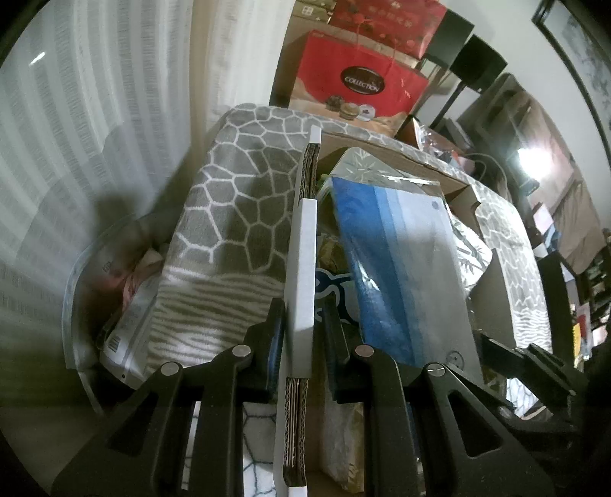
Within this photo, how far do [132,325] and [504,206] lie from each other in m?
0.681

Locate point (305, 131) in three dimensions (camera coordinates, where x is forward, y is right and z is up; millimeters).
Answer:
(229, -4, 94)

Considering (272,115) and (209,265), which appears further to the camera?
(272,115)

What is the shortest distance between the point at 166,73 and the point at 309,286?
24.5 cm

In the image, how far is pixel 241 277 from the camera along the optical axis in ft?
0.497

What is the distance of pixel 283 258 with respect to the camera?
166 mm

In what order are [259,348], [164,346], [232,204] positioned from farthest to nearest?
[232,204] > [164,346] > [259,348]

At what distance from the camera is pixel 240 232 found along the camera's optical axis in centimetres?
16.6

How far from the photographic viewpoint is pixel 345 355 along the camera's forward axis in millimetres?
72

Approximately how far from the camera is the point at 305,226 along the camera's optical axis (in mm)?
114

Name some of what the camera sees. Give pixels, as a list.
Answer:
- clear bin [88, 287]

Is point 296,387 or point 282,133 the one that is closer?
point 296,387

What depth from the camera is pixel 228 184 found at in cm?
18.1

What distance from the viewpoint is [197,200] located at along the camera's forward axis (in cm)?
16.8

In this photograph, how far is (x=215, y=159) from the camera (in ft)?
0.616

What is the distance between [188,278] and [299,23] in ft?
1.649

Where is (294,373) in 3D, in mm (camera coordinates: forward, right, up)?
(79, -6, -62)

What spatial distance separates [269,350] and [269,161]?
0.164 metres
